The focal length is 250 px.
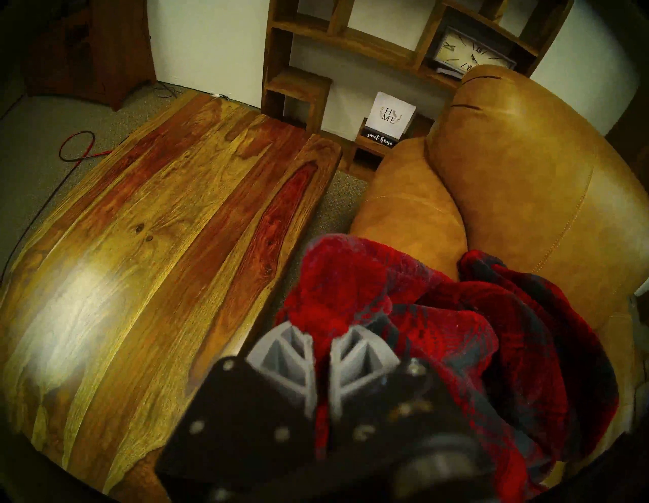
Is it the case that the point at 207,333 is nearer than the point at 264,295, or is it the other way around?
the point at 207,333

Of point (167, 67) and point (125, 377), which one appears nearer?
point (125, 377)

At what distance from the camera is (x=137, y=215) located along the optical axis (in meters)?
0.547

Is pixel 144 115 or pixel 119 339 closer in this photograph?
pixel 119 339

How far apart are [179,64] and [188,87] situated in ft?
0.636

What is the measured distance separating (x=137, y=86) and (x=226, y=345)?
2236 millimetres

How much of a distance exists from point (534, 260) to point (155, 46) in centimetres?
230.1

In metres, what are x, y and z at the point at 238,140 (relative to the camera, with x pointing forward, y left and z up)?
(0.753, 0.266, 0.348)

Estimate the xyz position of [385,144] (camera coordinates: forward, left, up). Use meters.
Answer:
(1.382, -0.363, 0.610)

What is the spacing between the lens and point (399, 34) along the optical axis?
1.036 m

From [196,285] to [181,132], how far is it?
527 mm

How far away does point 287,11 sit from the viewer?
0.965m

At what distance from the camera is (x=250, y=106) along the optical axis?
1.602 m

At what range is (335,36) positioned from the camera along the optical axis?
3.046 feet

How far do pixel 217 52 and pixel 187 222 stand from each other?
1.410 m

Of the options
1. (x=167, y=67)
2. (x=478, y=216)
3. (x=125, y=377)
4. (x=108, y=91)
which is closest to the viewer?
(x=125, y=377)

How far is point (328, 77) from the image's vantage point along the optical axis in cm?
133.8

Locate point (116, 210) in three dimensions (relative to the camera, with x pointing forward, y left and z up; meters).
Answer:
(0.539, 0.507, 0.097)

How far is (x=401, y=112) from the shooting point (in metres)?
1.233

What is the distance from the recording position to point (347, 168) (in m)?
1.568

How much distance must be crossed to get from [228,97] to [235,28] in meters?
0.489

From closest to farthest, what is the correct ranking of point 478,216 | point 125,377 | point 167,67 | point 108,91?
point 125,377, point 478,216, point 108,91, point 167,67

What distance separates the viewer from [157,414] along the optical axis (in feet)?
1.203
